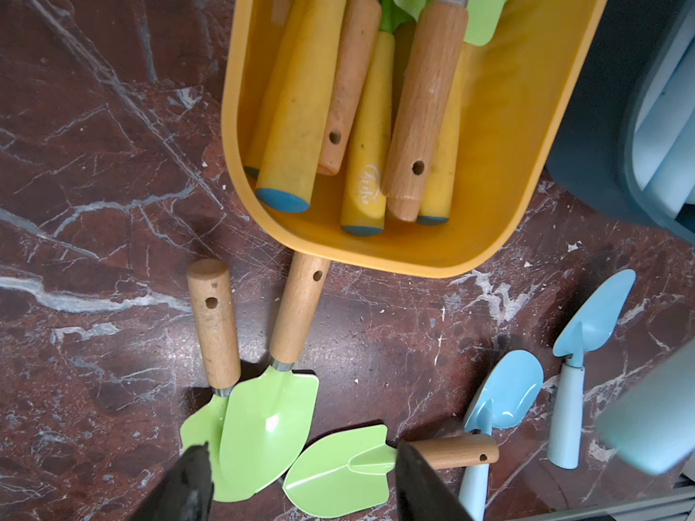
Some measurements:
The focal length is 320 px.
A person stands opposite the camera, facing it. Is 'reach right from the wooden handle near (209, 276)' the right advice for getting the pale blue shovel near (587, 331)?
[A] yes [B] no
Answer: [B]
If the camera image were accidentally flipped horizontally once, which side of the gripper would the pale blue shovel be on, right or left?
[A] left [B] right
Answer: [A]
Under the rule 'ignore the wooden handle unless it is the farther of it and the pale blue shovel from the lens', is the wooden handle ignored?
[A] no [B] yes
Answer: [B]
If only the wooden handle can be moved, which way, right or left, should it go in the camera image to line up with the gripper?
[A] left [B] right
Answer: [B]
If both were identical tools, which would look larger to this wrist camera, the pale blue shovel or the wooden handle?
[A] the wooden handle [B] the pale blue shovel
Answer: [A]
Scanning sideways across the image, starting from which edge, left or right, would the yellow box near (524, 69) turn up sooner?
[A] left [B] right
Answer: [B]
